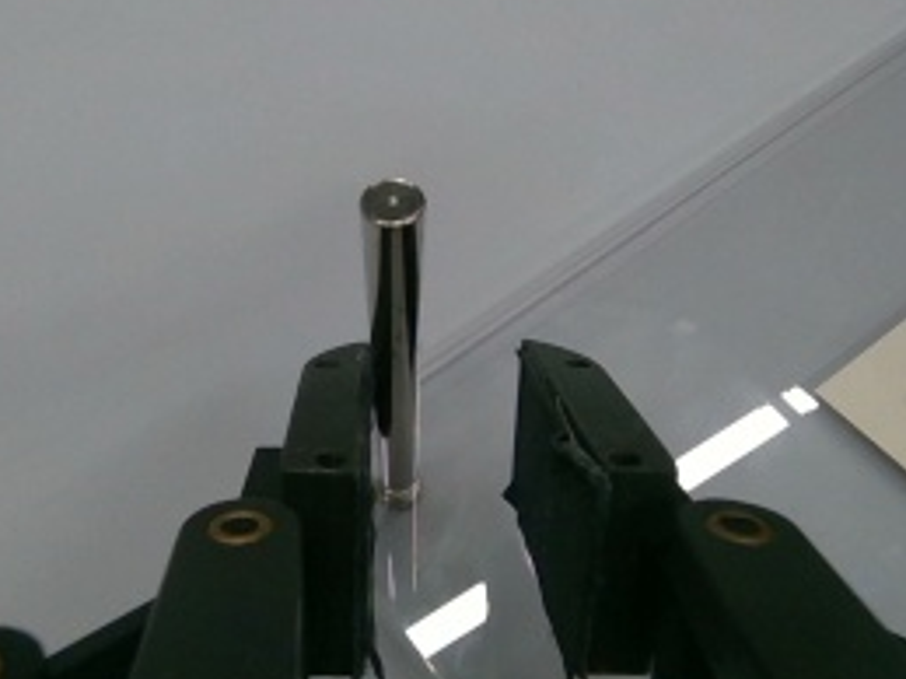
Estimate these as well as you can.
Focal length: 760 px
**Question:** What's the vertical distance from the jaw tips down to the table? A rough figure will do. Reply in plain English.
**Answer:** The tool tip's height over the table is 2 cm.

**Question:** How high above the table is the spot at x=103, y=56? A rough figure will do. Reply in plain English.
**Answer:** Relative to the table, the height of the spot at x=103, y=56 is 0 cm.

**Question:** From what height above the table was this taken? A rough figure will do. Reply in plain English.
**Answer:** The camera is 12 cm above the table.

